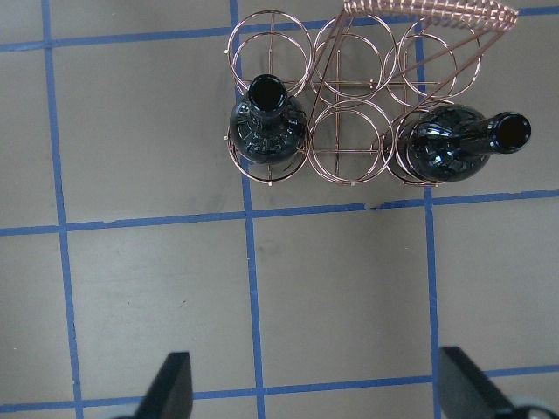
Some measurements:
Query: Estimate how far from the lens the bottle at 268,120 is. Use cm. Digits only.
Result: 29.9
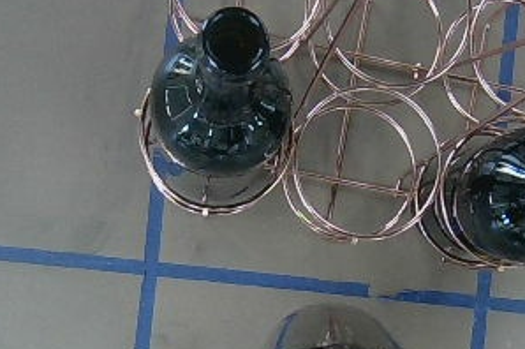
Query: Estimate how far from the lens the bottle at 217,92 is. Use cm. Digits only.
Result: 34.2
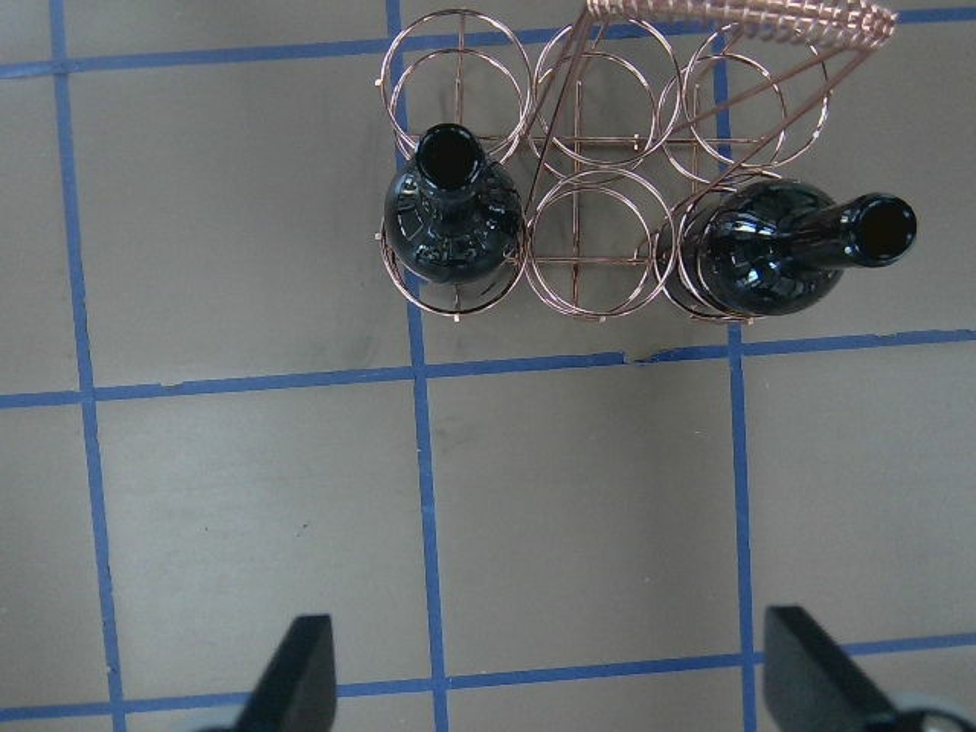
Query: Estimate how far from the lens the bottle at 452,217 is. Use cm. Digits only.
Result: 32.0
